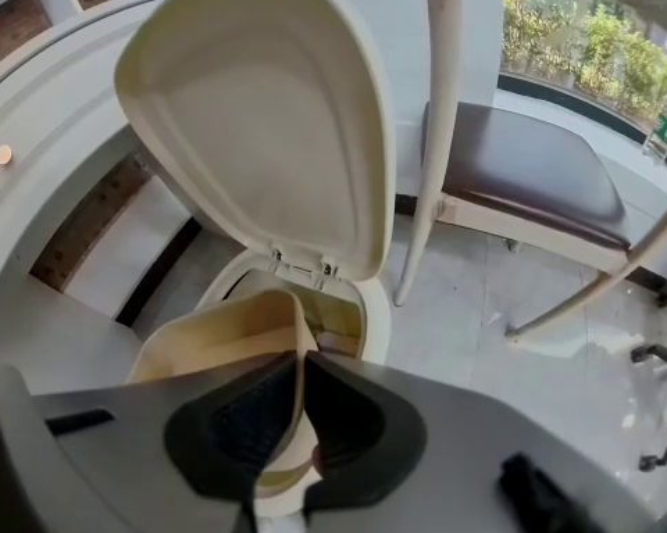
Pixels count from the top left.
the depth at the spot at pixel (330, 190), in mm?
126mm

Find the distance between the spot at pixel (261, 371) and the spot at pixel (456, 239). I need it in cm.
76.0cm

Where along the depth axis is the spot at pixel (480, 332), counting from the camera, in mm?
529mm

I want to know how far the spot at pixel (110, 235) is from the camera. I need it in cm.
54.3cm

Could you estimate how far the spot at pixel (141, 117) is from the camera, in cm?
9.2cm

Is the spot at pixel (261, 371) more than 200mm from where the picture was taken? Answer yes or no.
No

